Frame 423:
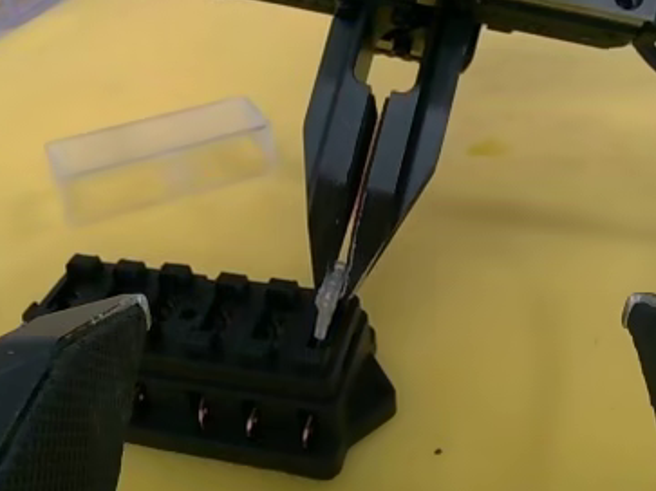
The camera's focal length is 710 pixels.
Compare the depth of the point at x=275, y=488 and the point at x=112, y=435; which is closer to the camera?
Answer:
The point at x=112, y=435.
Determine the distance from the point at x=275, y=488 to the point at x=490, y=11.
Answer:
13.2cm.
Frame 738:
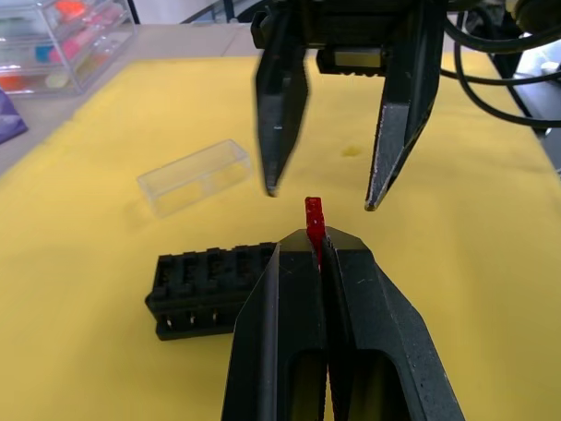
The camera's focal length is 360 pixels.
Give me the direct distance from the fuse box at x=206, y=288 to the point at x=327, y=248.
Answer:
13.4cm.
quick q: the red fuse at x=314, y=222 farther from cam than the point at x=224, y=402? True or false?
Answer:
True.
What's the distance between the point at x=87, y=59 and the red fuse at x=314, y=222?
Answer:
59.1cm.
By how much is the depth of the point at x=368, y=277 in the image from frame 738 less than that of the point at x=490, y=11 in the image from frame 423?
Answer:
10.7cm.
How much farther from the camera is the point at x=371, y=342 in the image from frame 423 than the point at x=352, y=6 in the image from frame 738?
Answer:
6.7cm.
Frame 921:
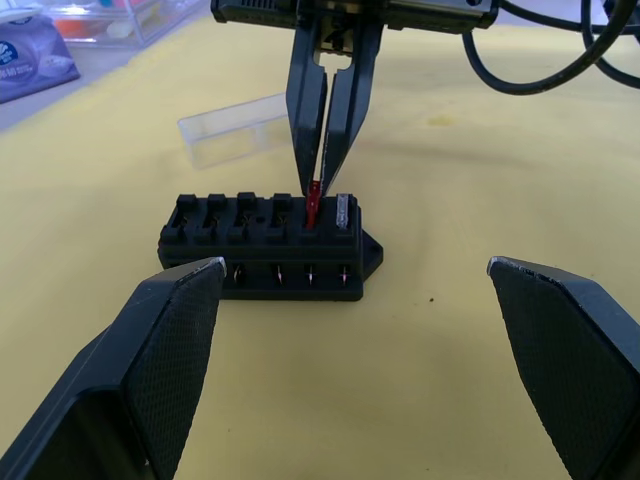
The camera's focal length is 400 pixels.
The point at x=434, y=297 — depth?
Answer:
17.2cm.
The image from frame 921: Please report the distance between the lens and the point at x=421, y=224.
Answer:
20.7cm.
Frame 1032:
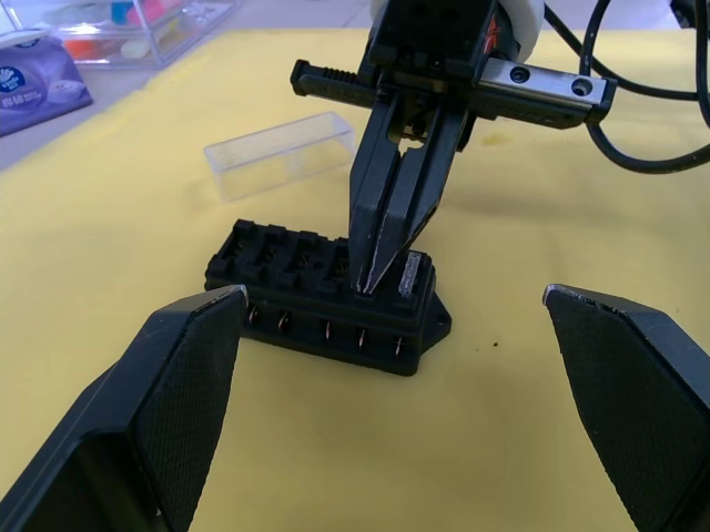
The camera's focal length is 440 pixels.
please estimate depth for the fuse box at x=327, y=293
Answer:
16.2cm.
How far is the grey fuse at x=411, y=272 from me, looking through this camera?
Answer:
16.0cm.
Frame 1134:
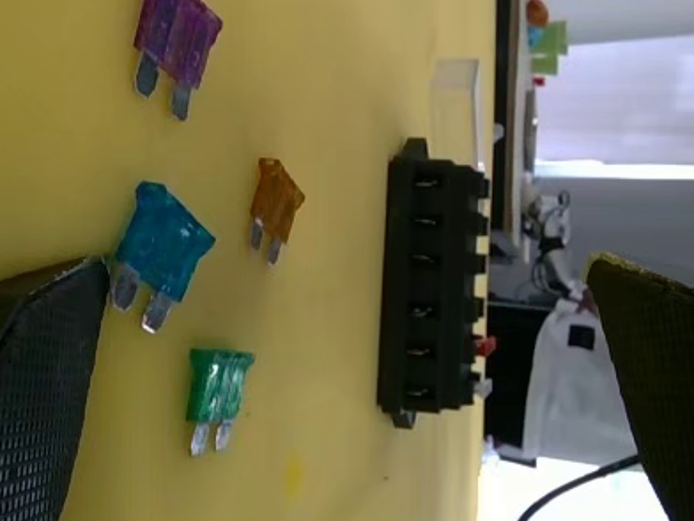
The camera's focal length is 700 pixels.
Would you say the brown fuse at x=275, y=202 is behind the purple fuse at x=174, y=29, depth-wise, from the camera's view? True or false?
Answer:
True.
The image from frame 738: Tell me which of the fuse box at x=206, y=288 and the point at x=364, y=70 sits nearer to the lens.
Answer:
The point at x=364, y=70.
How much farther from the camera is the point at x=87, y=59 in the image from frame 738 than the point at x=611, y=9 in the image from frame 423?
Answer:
37.5cm.
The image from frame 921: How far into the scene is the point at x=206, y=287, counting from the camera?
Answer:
9.1cm.
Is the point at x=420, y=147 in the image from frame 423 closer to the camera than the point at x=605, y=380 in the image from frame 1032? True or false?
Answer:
False.
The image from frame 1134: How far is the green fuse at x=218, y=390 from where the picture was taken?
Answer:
12.7cm.
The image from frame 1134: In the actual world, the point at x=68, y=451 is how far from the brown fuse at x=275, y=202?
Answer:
8.2cm.
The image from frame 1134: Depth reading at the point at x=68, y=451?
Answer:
7.8cm.
